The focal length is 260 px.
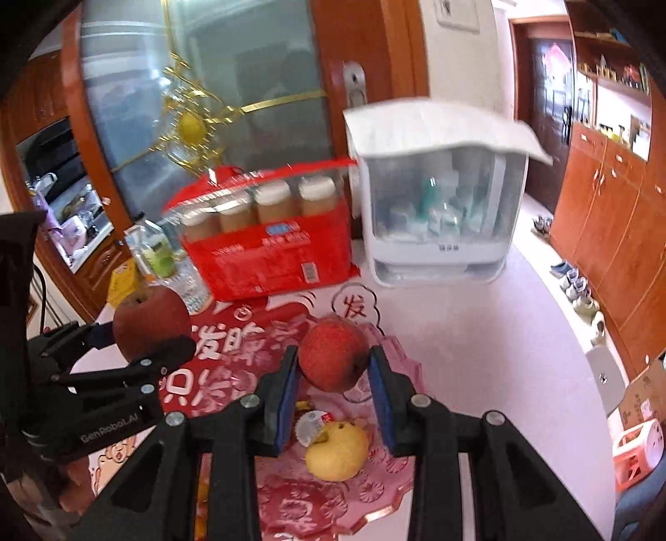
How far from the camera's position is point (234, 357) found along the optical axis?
387 millimetres

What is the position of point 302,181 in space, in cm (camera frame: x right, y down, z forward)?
(-4.8, -16.1, 36.6)

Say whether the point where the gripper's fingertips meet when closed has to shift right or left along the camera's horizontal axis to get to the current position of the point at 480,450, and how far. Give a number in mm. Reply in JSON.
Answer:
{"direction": "right", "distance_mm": 44}

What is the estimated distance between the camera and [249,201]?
1.197 feet

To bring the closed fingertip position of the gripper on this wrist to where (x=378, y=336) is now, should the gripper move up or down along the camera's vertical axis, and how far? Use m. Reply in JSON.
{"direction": "down", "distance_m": 0.025}

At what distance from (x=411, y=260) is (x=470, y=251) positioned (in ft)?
0.32

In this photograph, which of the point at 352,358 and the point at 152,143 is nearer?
the point at 352,358

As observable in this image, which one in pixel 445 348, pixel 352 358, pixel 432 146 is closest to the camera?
pixel 352 358

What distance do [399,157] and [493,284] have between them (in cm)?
30.1

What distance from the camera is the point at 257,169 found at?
493mm

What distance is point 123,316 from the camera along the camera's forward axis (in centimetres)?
13.0

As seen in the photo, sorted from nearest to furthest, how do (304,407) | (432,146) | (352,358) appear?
(352,358) → (432,146) → (304,407)

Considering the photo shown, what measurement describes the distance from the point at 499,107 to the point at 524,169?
0.22m

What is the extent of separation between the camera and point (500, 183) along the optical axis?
290 mm

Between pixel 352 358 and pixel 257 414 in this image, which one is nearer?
pixel 257 414

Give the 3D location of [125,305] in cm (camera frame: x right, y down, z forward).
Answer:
(-14.9, 1.3, 13.6)

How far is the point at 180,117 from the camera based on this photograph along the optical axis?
1.265ft

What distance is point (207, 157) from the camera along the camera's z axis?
461 mm

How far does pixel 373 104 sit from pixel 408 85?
78 millimetres

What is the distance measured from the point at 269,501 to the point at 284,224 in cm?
38.6

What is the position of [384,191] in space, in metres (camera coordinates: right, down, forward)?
(0.069, -0.129, 0.325)

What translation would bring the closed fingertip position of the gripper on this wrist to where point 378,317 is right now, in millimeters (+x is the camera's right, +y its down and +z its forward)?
(71, 14, 280)

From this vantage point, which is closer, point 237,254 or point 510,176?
point 510,176

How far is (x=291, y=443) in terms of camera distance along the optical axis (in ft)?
0.91

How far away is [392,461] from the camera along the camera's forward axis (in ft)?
0.71

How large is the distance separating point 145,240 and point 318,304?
453 millimetres

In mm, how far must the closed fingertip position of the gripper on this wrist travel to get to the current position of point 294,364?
30
